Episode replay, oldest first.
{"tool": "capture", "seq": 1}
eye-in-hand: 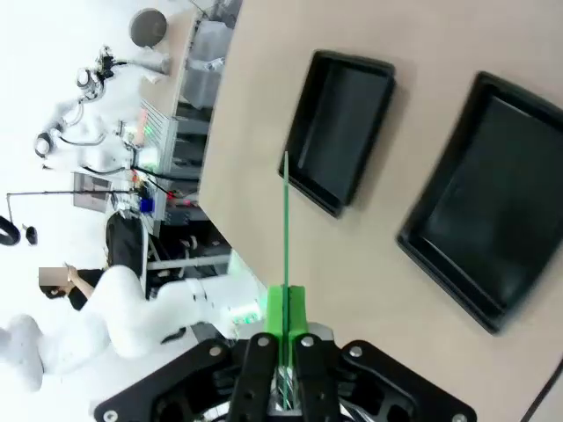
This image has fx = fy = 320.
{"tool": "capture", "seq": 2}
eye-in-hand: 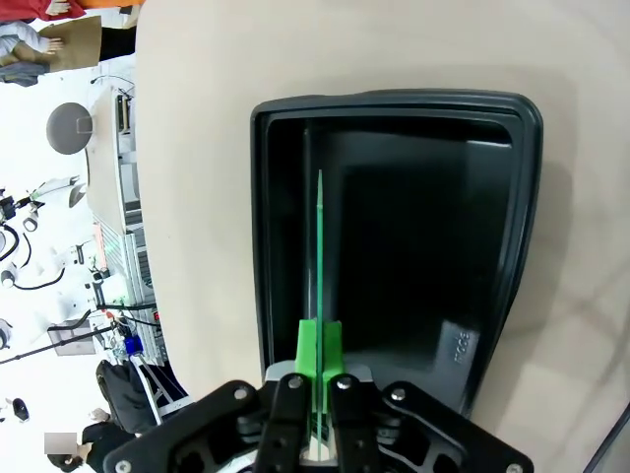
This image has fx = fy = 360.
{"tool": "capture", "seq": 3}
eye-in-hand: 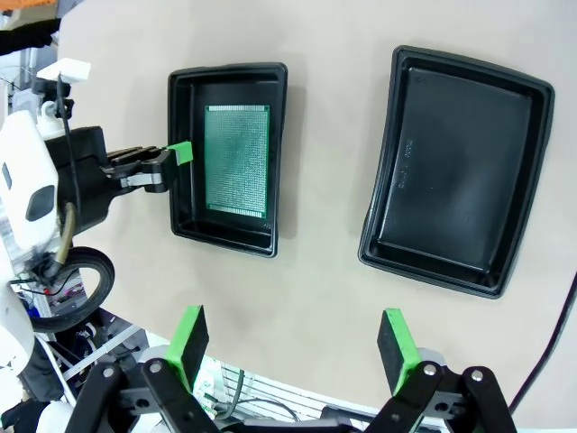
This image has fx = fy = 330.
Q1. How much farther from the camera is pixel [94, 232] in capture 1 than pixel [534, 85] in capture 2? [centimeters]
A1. 259.1 centimetres

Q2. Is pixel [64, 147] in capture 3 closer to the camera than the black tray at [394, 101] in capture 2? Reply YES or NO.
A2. NO

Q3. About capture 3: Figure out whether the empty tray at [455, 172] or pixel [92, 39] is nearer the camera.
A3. the empty tray at [455, 172]

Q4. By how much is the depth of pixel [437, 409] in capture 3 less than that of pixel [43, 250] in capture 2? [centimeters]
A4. 170.9 centimetres

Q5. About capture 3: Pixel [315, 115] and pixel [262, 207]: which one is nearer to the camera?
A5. pixel [315, 115]

